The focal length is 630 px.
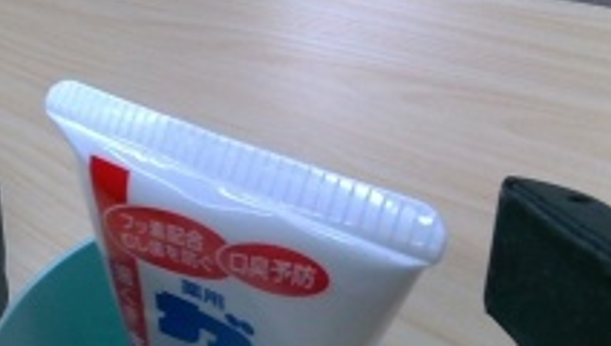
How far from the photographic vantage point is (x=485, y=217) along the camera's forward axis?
0.277 m

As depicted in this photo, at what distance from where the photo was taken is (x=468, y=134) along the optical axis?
1.024ft

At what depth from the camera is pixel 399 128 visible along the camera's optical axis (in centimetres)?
31.7

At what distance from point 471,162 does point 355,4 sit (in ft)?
0.479

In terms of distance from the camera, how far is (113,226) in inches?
3.66

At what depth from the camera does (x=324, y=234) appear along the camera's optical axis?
0.251ft

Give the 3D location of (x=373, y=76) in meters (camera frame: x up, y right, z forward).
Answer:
(0.052, 0.035, 0.347)

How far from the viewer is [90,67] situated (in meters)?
0.375

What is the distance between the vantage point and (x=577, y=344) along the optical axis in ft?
0.287

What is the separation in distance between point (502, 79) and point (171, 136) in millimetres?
280

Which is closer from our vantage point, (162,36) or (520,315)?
(520,315)

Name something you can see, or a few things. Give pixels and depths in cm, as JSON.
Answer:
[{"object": "white toothpaste tube", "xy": [257, 301], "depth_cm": 8.7}]

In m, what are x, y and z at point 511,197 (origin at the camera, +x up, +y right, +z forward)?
(-0.004, 0.029, 0.097)

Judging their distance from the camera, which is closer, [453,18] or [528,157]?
[528,157]

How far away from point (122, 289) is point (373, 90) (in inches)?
10.18

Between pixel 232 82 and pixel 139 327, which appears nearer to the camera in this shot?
pixel 139 327

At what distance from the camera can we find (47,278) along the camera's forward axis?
5.64 inches

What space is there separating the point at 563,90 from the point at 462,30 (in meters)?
0.067
